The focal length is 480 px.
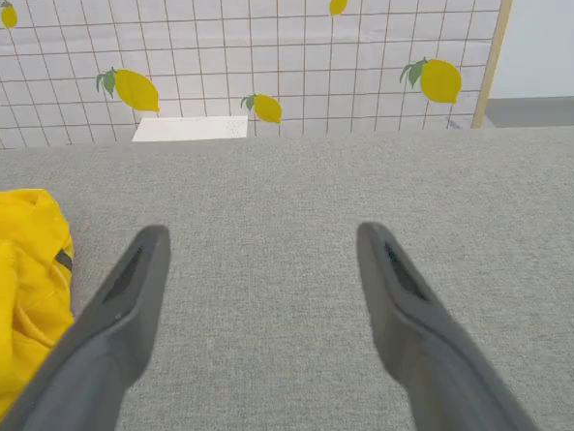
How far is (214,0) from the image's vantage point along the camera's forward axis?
2.661 ft

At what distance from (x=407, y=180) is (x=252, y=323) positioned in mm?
180

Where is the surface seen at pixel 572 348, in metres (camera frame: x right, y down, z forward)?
(0.142, 0.066, 0.247)

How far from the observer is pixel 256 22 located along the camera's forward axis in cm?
84.0

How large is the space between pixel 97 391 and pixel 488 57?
98.2cm

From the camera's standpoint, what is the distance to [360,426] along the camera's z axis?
0.215 metres

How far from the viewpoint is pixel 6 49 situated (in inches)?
32.97

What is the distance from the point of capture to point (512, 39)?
1.075 metres

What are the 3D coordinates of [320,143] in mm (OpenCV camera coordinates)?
(30, -66, 431)

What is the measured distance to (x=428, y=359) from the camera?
0.248 feet

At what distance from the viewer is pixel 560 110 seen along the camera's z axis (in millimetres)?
1198

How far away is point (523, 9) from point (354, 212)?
0.947 meters

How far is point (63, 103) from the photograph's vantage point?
0.913m

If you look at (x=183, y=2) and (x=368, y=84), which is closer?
(x=183, y=2)

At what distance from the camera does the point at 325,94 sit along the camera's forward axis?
3.065 ft

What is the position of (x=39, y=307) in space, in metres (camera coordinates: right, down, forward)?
(-0.122, 0.045, 0.222)

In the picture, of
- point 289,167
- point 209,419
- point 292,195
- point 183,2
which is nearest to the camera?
point 209,419

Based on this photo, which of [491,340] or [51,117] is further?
[51,117]

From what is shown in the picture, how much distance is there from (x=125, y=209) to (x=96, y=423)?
0.289 metres

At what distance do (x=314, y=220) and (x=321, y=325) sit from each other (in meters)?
0.090

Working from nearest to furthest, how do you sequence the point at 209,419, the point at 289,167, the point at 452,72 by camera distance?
the point at 209,419 < the point at 289,167 < the point at 452,72

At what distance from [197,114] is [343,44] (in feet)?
1.026

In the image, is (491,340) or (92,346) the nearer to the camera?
(92,346)
